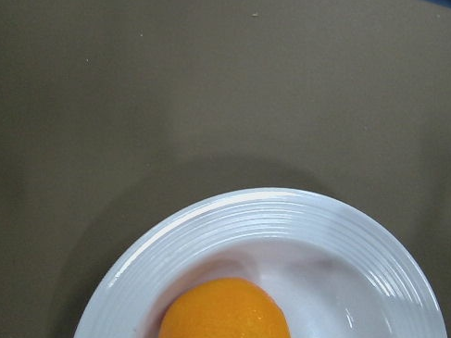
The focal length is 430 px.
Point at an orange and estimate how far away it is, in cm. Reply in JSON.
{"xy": [224, 325], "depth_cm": 22.0}
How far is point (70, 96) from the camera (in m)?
0.261
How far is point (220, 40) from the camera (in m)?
0.276
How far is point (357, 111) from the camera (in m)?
0.292
